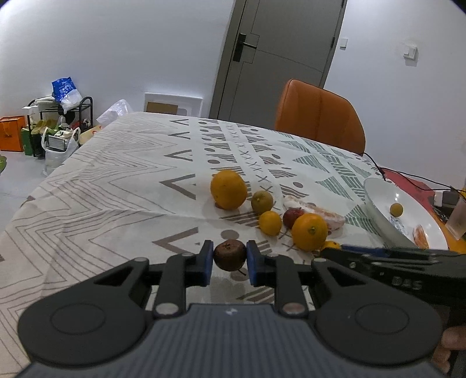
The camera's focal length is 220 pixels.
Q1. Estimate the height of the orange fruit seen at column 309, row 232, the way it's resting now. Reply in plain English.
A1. I'd say 3 centimetres.

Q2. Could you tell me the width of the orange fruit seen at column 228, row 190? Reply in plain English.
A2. About 4 centimetres.

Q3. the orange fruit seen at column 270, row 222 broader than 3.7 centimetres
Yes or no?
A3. no

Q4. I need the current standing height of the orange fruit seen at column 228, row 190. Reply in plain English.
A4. It's 3 centimetres tall.

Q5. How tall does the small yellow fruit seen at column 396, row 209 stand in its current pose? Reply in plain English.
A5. It stands 2 centimetres high.

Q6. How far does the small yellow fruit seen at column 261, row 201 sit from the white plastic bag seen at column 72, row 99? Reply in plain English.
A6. Somewhere around 170 centimetres.

